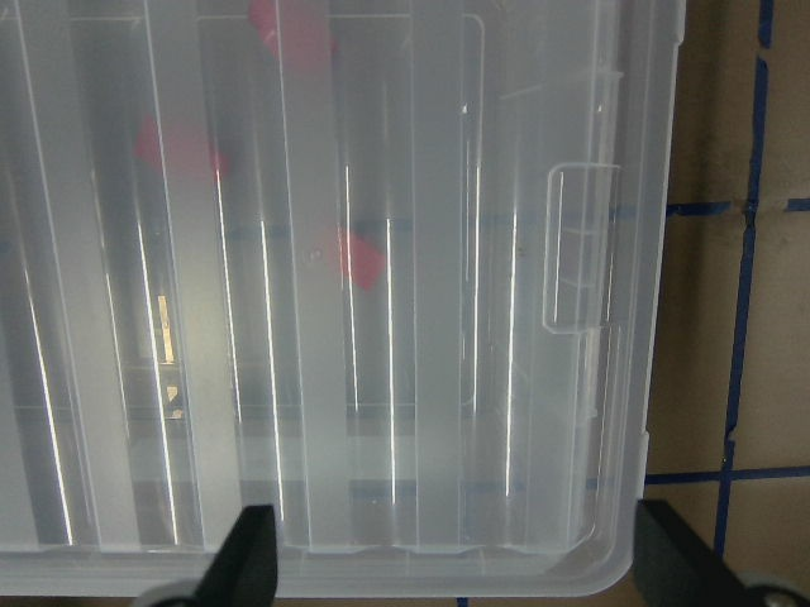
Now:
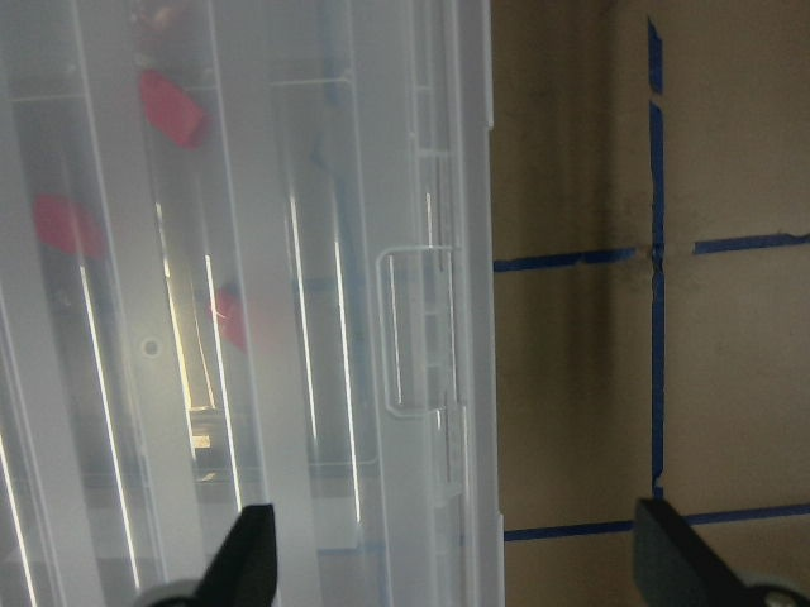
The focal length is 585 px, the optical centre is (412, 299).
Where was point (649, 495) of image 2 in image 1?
[721, 448]
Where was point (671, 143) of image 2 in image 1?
[774, 99]
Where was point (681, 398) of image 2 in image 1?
[760, 354]
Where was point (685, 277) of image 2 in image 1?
[775, 233]
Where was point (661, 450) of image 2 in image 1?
[736, 404]
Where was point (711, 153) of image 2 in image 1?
out of view
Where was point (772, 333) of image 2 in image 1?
out of view
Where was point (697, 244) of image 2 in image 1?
[790, 201]
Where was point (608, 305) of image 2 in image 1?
[698, 258]
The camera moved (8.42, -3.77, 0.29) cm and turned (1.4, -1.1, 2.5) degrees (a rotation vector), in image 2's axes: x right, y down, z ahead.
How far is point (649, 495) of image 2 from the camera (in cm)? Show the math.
In image 1: (721, 448)
Lens distortion: small
Corrected for the turn = (721, 448) rotated by (-1.4, 1.1, -2.5) degrees = (744, 451)
Disparity in x = 744 - 649 = 95 px
Pixels from centre = 744 - 412 = 332 px
Depth = (focal length × move right - pixels from centre × move ahead) / disparity = (585 × 8.42 - 332 × 0.29) / 95 = (4925.7 - 96.28) / 95 = 4829.42 / 95 = 50.8 cm
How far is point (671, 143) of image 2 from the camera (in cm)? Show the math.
In image 1: (774, 99)
Lens distortion: small
Corrected for the turn = (774, 99) rotated by (-1.4, 1.1, -2.5) degrees = (778, 97)
Disparity in x = 778 - 671 = 107 px
Pixels from centre = 778 - 412 = 366 px
Depth = (focal length × move right - pixels from centre × move ahead) / disparity = (585 × 8.42 - 366 × 0.29) / 107 = (4925.7 - 106.14) / 107 = 4819.56 / 107 = 45.0 cm
